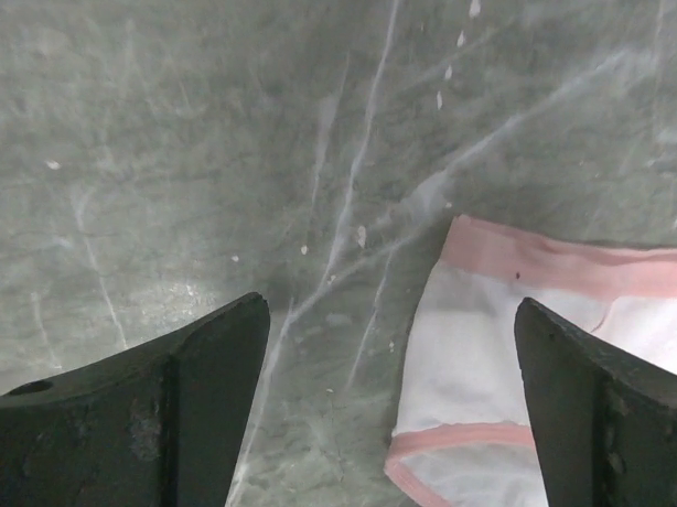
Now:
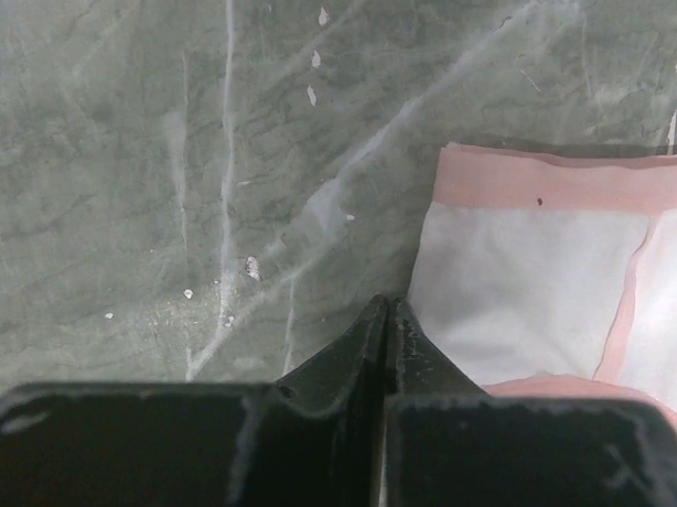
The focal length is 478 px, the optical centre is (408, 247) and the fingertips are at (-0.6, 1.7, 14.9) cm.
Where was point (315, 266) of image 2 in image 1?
[412, 242]
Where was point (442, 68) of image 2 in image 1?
[544, 94]
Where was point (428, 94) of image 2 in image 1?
[529, 113]
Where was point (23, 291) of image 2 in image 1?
[173, 226]
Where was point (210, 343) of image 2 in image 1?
[310, 296]
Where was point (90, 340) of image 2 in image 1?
[215, 277]
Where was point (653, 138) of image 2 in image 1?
out of view
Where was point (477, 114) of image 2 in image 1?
[564, 135]
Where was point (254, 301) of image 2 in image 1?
[355, 265]
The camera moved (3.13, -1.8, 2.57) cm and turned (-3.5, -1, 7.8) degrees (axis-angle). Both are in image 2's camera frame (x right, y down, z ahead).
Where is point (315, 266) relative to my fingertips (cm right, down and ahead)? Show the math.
In image 1: (412, 242)
Lens distortion: small
Corrected for the turn = (412, 242) rotated by (3.5, 1, -7.8) degrees = (418, 212)
Parallax in x = 418 - 315 = 103 px
Pixels from centre = 418 - 408 = 10 px
Depth = (focal length * move right - pixels from centre * move ahead) / parallax = (478 * 3.13 - 10 * 2.57) / 103 = (1496.14 - 25.7) / 103 = 1470.44 / 103 = 14.3 cm
Right of the camera = (x - centre x) * depth / focal length = (315 - 408) * 14.3 / 478 = -2.8 cm
Down from the camera = (y - centre y) * depth / focal length = (266 - 247) * 14.3 / 478 = 0.6 cm
From the fingertips = (right, down, depth) - fingertips = (-2.8, 0.6, 14.3) - (-0.6, 1.7, 14.9) = (-2.2, -1.1, -0.6) cm
Between the fingers? maybe
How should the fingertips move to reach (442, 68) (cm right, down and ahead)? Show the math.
In image 1: (544, 94)
Lens distortion: small
Corrected for the turn = (544, 94) rotated by (3.5, 1, -7.8) degrees = (532, 42)
Parallax in x = 532 - 442 = 90 px
Pixels from centre = 532 - 408 = 124 px
Depth = (focal length * move right - pixels from centre * move ahead) / parallax = (478 * 3.13 - 124 * 2.57) / 90 = (1496.14 - 318.68) / 90 = 1177.46 / 90 = 13.1 cm
Right of the camera = (x - centre x) * depth / focal length = (442 - 408) * 13.1 / 478 = 0.9 cm
Down from the camera = (y - centre y) * depth / focal length = (68 - 247) * 13.1 / 478 = -4.9 cm
From the fingertips = (right, down, depth) - fingertips = (0.9, -4.9, 13.1) - (-0.6, 1.7, 14.9) = (1.5, -6.6, -1.8) cm
Between the fingers? no
